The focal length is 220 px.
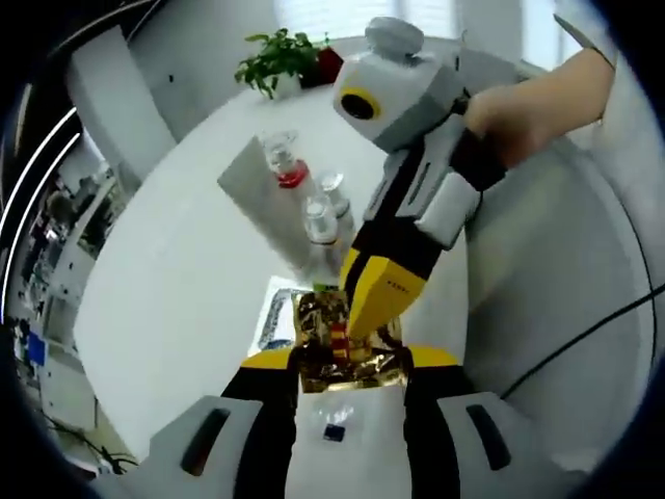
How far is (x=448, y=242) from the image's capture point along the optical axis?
97mm

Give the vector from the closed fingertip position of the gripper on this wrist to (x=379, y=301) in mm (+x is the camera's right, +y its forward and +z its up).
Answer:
(24, -18, 24)

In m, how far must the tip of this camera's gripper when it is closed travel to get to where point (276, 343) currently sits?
0.16

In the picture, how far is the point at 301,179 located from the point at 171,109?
3.73m

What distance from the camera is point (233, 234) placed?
37.2 cm

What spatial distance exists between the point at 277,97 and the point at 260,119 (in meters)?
0.21

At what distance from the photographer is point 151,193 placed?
0.60m

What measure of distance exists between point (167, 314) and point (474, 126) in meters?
0.48

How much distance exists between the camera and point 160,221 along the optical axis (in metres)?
0.47

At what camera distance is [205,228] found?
0.40 m

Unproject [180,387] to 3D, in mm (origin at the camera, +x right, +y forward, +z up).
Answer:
(-247, 228, -220)

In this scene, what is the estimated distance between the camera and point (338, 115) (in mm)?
569

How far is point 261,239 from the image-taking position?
1.156 feet

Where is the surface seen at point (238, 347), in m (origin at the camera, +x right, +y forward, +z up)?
(-0.135, 0.258, -0.136)

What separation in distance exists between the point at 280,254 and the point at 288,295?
71 millimetres

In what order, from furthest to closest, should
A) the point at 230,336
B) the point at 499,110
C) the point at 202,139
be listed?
1. the point at 202,139
2. the point at 230,336
3. the point at 499,110

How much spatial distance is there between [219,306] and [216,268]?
0.07 m

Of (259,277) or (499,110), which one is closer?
(499,110)

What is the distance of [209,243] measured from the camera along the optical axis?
374 mm

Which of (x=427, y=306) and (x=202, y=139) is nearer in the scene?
(x=427, y=306)

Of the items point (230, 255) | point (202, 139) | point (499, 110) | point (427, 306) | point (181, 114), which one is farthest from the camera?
point (181, 114)

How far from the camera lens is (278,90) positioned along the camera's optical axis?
0.76 metres

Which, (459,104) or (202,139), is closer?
(459,104)

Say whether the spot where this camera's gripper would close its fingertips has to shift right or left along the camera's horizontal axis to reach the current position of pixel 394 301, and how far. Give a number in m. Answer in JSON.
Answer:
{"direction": "right", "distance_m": 0.032}

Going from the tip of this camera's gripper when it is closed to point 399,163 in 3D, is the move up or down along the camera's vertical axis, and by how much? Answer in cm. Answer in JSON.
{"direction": "up", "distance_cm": 10.7}

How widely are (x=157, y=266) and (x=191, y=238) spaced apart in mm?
118

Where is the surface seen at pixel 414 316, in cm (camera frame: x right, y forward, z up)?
(9.2, 24.4, -8.2)
